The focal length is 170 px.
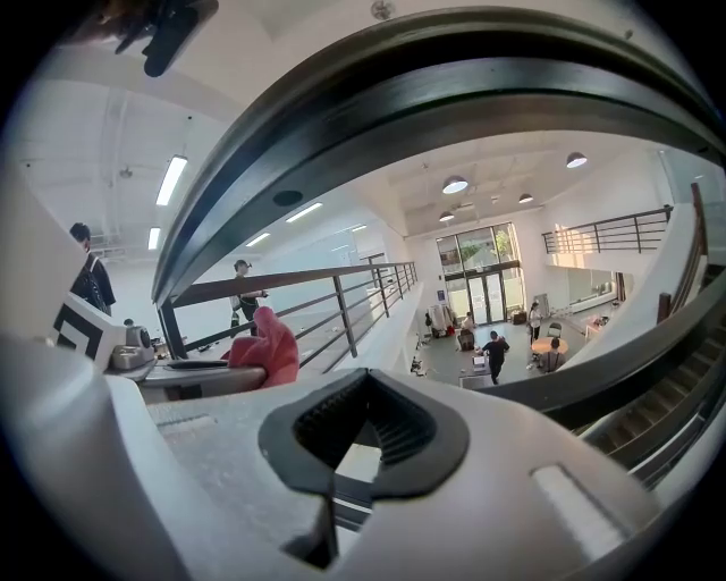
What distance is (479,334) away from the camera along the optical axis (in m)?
5.90

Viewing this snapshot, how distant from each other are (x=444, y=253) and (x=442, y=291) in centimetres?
155.0

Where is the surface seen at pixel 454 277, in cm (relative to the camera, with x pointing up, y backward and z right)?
(26.5, -659.6, 358.1)

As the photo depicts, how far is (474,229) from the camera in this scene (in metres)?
6.12

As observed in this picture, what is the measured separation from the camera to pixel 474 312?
6.47 metres

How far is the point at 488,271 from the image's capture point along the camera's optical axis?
614.1 centimetres

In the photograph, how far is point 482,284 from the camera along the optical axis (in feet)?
20.56

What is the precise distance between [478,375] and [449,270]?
4468mm

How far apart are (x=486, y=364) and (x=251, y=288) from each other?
449.7 centimetres

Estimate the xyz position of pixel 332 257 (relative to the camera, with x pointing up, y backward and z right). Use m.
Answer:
(0.788, -4.878, -1.027)

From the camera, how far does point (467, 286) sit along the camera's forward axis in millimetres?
6465

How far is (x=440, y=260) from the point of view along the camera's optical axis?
659.0 centimetres

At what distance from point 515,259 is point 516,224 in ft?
4.72

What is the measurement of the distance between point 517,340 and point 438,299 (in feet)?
11.08

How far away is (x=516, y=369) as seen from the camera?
133.89 inches

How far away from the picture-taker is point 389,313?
276.7 centimetres

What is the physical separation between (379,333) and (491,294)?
6.51 m

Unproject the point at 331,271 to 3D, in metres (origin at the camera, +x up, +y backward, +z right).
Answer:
(0.100, -1.377, -0.298)
